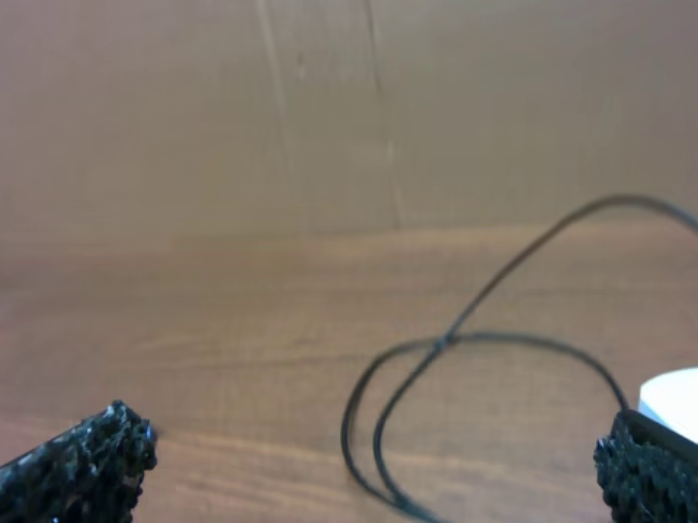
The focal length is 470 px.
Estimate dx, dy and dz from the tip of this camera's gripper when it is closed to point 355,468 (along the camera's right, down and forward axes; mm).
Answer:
(-2, 100, 212)

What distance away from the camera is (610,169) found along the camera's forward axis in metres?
0.531

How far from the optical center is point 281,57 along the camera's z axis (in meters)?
0.600

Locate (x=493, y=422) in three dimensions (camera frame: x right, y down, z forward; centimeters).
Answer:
(9.9, 11.0, 31.7)

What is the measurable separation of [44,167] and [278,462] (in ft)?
2.361

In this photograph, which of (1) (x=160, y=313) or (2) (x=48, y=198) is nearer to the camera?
(1) (x=160, y=313)

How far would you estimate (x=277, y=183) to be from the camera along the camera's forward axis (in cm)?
68.1

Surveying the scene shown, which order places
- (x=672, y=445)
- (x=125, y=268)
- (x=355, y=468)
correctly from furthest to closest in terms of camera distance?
(x=125, y=268)
(x=355, y=468)
(x=672, y=445)

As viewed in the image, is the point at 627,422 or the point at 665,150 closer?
the point at 627,422

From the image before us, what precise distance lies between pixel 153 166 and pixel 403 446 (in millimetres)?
599

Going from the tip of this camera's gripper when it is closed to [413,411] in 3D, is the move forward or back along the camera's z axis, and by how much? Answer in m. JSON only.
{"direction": "forward", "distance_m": 0.246}

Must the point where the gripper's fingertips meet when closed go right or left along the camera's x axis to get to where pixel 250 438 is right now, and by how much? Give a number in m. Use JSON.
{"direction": "left", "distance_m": 0.078}

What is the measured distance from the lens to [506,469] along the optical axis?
0.282 metres

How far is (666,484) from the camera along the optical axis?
73 mm

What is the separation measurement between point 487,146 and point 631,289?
24.1 cm

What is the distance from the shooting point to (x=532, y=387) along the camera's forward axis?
33.8cm

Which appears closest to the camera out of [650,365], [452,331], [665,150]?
[650,365]

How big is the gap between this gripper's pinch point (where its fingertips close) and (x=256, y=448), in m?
0.274

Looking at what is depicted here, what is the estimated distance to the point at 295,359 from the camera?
42.6 cm

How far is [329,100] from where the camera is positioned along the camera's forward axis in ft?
1.983

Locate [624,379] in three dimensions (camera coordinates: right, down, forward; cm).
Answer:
(19.8, 8.5, 32.5)

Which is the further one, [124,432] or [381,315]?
[381,315]

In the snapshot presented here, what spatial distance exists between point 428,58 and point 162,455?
482 mm

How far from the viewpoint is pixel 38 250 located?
2.814 ft

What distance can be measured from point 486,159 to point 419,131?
0.295 ft

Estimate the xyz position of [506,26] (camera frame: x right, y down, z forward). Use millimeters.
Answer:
(173, -258, 504)

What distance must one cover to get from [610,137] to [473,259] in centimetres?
21.0
